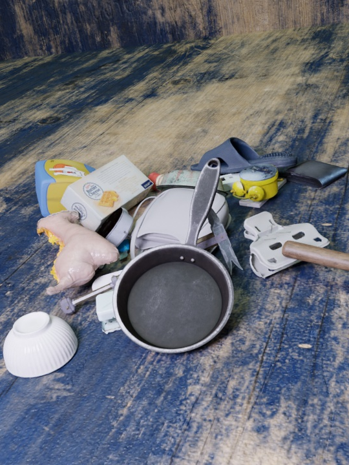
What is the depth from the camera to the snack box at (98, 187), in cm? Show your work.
Edge pixels: (67, 209), (136, 166)
Actual size across the line of sight ≈ 18.2 cm
Size in pixels = √((136 - 67)² + (209 - 166)²) = 81 px
Focal length ≈ 590 px
Depth = focal length · actual size / size in pixels = 590 · 18.2 / 81 = 132.6 cm
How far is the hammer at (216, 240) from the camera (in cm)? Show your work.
Edge pixels: (59, 302), (236, 256)
Actual size across the line of sight ≈ 31.9 cm
Size in pixels = √((236 - 59)² + (302 - 256)²) = 183 px
Depth = focal length · actual size / size in pixels = 590 · 31.9 / 183 = 102.8 cm
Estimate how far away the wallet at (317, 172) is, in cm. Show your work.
Edge pixels: (280, 174), (347, 169)
Actual size across the line of sight ≈ 15.2 cm
Size in pixels = √((347 - 280)² + (174 - 169)²) = 67 px
Depth = focal length · actual size / size in pixels = 590 · 15.2 / 67 = 133.9 cm
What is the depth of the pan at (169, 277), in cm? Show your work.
Edge pixels: (219, 175), (114, 312)
Actual size across the line of sight ≈ 28.0 cm
Size in pixels = √((219 - 114)² + (312 - 175)²) = 173 px
Depth = focal length · actual size / size in pixels = 590 · 28.0 / 173 = 95.5 cm
